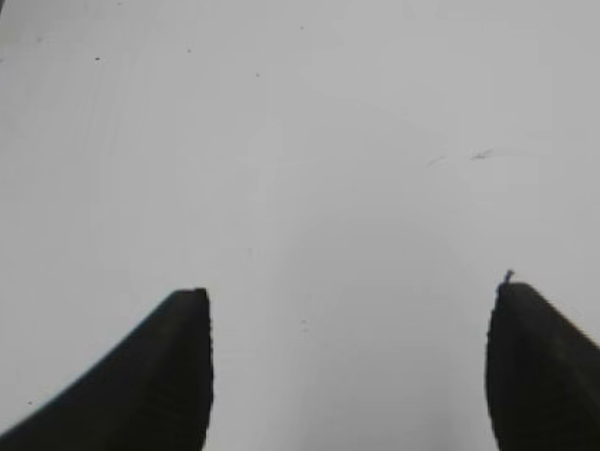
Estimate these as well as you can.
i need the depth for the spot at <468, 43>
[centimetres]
42.6

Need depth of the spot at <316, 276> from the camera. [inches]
13.8

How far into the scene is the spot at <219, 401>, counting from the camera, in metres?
0.324

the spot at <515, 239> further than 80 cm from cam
No

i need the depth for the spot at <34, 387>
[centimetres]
33.0

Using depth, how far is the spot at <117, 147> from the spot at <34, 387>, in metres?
0.133

